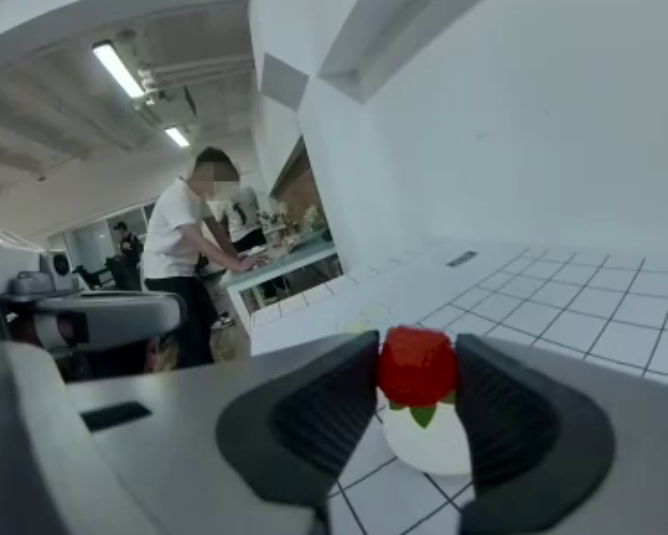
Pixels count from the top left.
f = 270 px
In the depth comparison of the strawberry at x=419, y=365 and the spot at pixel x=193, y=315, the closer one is the strawberry at x=419, y=365.
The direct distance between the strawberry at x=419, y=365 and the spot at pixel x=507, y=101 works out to 55.7 centimetres.
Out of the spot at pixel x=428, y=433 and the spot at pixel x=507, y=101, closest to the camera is the spot at pixel x=428, y=433.
